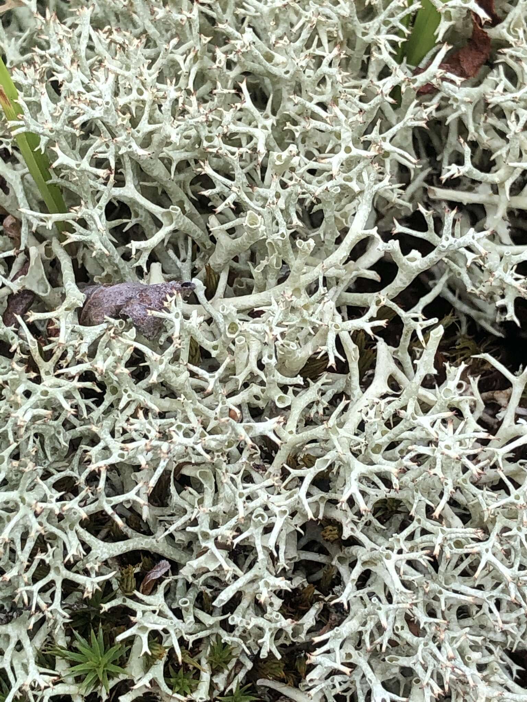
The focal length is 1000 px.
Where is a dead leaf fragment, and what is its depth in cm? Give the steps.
Location: (464, 58)
Opposite edges: (419, 95), (488, 36)
Apparent size = sqrt((488 - 419)^2 + (95 - 36)^2) = 91 px
Physical size ≈ 1.6 cm
Distance = focal length * physical size / apparent size = 1000 * 1.6 / 91 = 17.6 cm
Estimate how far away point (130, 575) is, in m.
0.15
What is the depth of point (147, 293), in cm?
16.1
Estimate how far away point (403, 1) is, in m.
0.17
